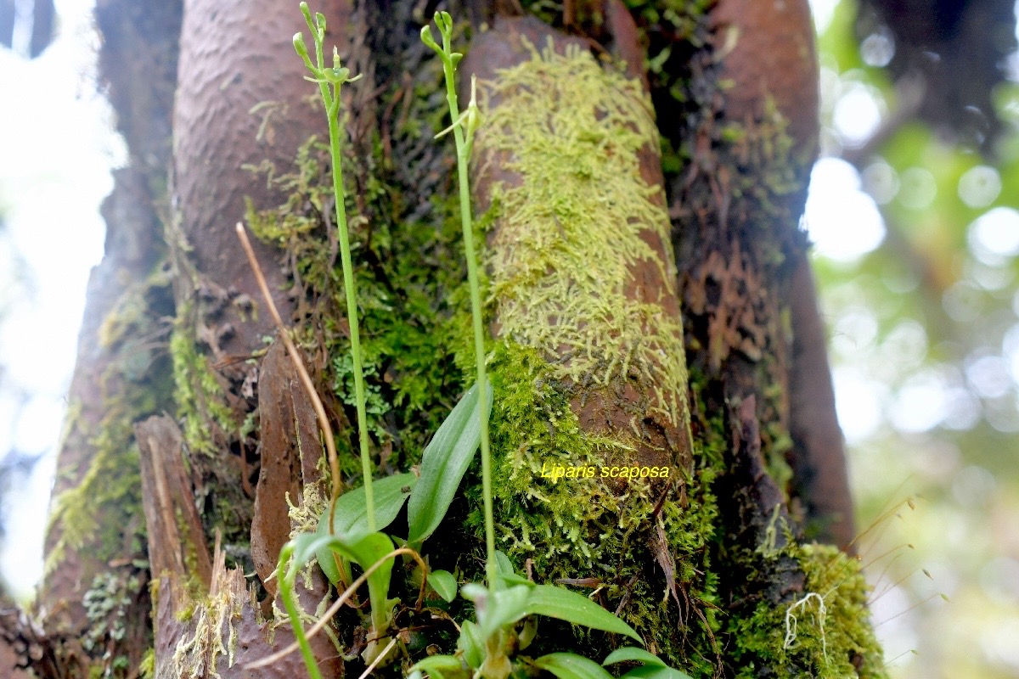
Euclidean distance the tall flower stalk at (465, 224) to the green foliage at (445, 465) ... 8.1 cm
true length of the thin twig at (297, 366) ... 8.4 cm
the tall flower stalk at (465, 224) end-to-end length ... 15.1 cm
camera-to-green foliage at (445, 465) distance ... 22.2 cm
